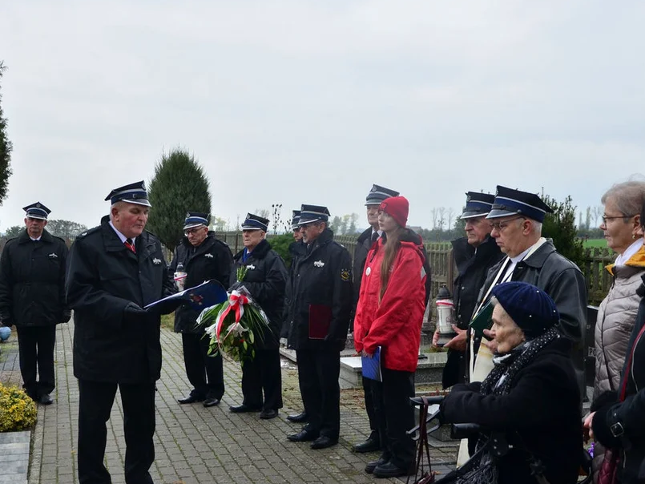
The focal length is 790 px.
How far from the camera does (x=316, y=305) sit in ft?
25.5

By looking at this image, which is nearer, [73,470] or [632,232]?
[632,232]

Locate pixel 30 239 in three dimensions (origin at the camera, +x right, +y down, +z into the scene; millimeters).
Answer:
(-3613, -34, 9682)

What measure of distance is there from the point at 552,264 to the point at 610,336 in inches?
25.1

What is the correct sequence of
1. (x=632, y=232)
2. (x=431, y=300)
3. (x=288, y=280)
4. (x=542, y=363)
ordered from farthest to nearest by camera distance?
(x=431, y=300) → (x=288, y=280) → (x=632, y=232) → (x=542, y=363)

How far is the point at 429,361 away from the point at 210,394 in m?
2.86

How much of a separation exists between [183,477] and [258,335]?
2.33 meters

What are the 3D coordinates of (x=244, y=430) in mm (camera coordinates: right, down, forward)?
(-821, 1993, 8290)

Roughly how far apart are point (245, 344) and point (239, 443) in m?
1.15

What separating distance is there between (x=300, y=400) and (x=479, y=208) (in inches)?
186

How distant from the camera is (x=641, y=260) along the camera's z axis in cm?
414

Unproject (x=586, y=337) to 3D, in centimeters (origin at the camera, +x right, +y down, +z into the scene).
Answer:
(200, 73, 600)

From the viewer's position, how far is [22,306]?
9.27 m

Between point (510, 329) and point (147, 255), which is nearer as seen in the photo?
point (510, 329)

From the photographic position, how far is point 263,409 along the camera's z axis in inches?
352

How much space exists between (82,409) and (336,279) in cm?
290

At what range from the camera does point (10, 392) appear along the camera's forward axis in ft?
27.6

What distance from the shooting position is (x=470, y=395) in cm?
367

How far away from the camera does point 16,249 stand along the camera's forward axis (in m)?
9.51

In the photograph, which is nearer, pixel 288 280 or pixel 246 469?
pixel 246 469

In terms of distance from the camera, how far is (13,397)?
8.31 m

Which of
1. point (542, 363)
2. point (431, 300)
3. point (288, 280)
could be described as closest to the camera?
point (542, 363)

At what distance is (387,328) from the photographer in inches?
252
